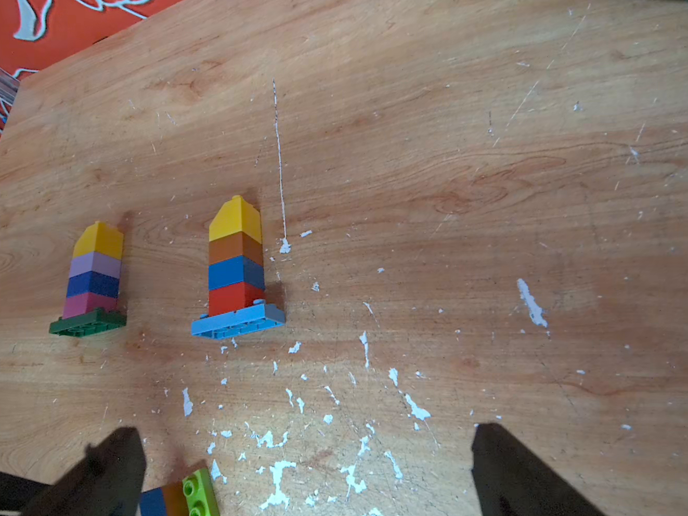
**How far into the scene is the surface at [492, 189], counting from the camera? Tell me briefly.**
It's about 25.1 centimeters away.

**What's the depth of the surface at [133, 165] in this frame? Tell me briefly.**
Its depth is about 39.1 centimeters.

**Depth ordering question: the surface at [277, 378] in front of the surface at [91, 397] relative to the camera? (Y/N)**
Y.

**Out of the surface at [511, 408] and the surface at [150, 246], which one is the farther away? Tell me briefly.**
My answer is the surface at [150, 246].

